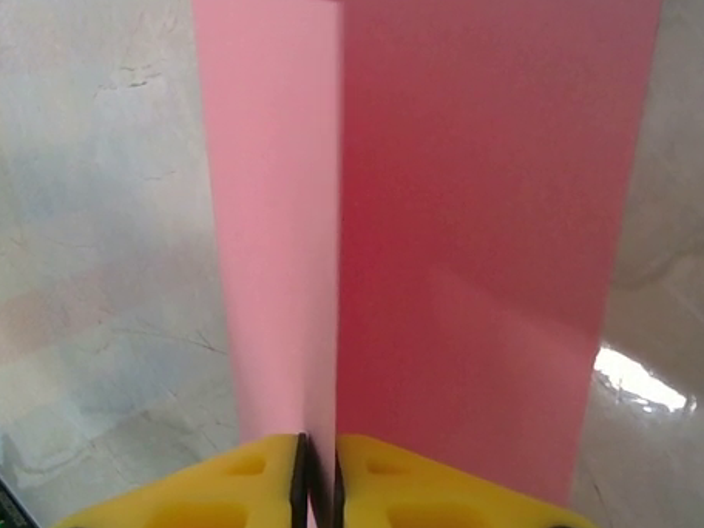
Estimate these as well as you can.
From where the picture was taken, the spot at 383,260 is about 4.7 in away.
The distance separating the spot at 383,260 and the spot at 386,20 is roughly 1.7 in.
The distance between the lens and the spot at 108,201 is 7.7 in.
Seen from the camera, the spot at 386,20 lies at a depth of 4.0 in.
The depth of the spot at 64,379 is 11.3 in.
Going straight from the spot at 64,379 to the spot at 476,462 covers 9.1 in.
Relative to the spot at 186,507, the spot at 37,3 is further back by 4.5 in.
